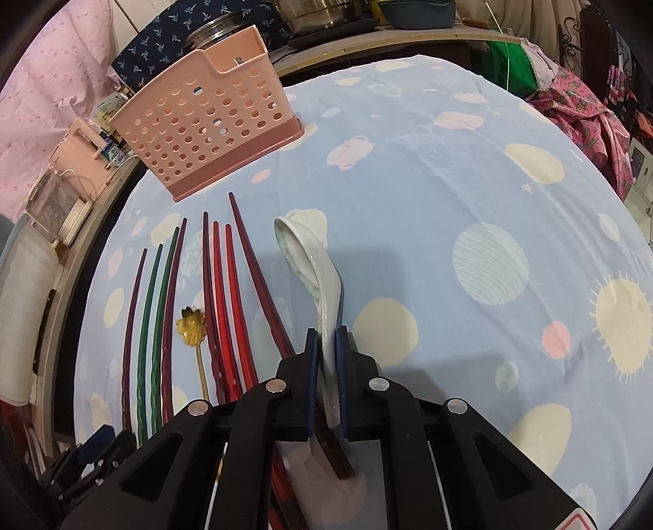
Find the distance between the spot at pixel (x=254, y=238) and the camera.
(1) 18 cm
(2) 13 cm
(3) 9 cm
1
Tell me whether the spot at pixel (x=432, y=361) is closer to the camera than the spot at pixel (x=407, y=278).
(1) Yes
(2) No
1
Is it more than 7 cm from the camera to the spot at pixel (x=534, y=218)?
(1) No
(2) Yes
2
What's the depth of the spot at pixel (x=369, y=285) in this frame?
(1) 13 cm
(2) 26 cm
1
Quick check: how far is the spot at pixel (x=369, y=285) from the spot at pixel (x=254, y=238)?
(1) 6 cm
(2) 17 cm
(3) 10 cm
3
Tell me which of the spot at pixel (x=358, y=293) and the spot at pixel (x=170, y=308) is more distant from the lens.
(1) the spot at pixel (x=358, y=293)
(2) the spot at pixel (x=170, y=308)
2
